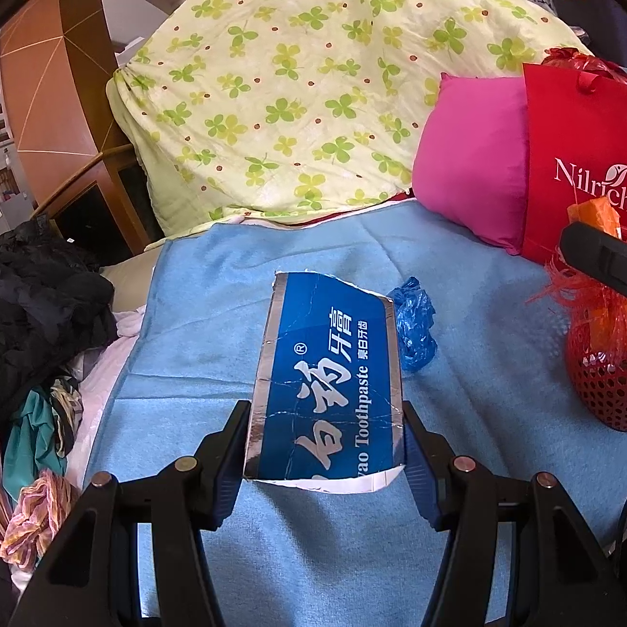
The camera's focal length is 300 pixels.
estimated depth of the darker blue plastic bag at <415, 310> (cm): 27.7
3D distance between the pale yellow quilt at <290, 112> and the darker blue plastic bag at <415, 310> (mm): 845
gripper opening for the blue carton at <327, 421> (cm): 5.3
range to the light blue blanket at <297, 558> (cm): 19.5
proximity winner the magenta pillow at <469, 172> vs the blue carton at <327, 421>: blue carton
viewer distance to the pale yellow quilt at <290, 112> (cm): 74.8
